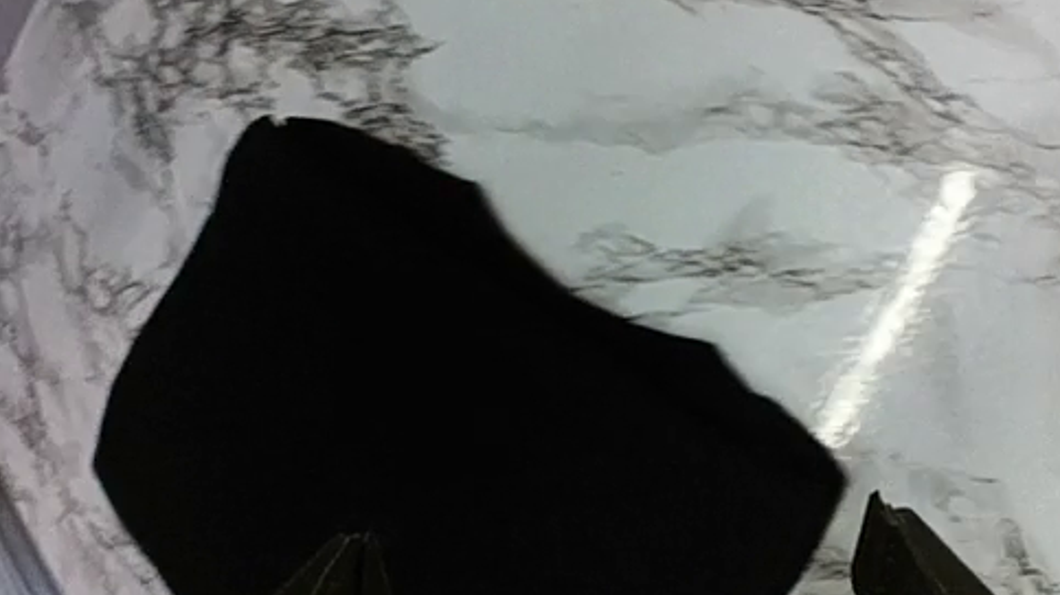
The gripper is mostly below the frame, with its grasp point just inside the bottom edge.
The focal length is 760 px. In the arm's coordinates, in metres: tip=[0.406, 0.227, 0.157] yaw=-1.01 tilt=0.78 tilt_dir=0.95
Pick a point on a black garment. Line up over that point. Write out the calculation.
Black garment: at (593, 514)
Going straight down, the gripper lands at: (770, 459)
Gap right in the picture ~ -0.064 m
Gap up in the picture ~ -0.020 m
Picture right, in the arm's axes = (cos(yaw), sin(yaw)) = (cos(-1.01), sin(-1.01)) = (0.532, -0.847)
Picture up, in the arm's axes = (-sin(yaw), cos(yaw)) = (0.847, 0.532)
Move = gap right * picture right + gap up * picture up = -0.064 * (0.532, -0.847) + (-0.020) * (0.847, 0.532) = (-0.051, 0.044) m
Target = tip + move = (0.406, 0.227) + (-0.051, 0.044) = (0.355, 0.271) m
Length of the move = sqrt((-0.051)**2 + 0.044**2) = 0.067 m
Lined up before the move (within 0.02 m)? 0.067 >= 0.02, so no
